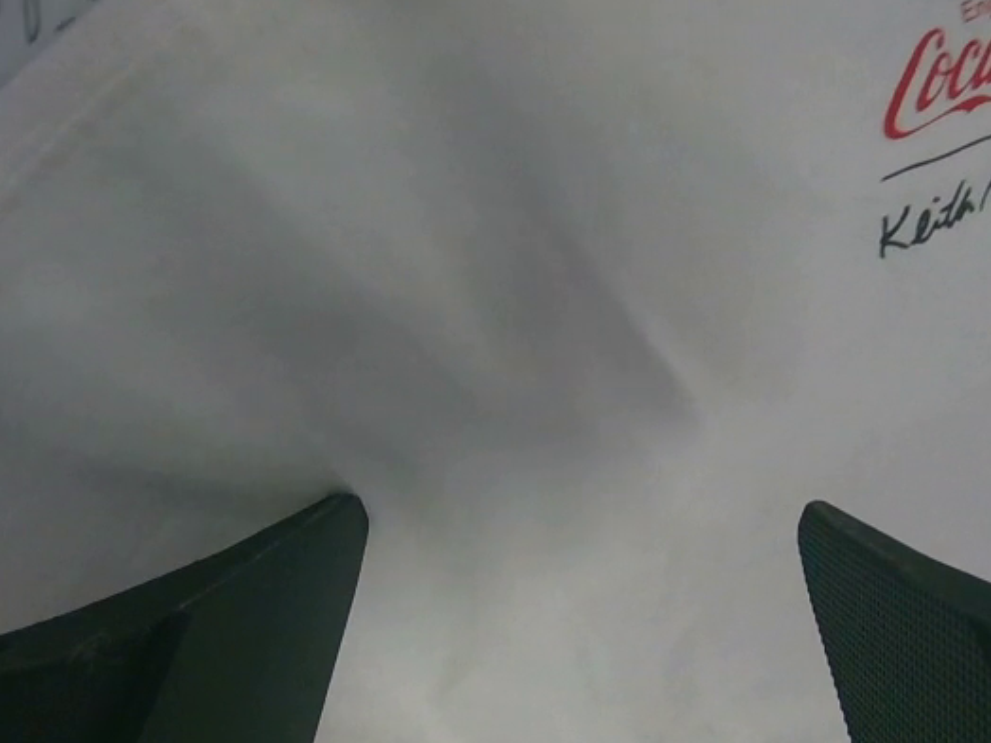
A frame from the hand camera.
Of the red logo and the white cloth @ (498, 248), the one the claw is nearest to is the white cloth.
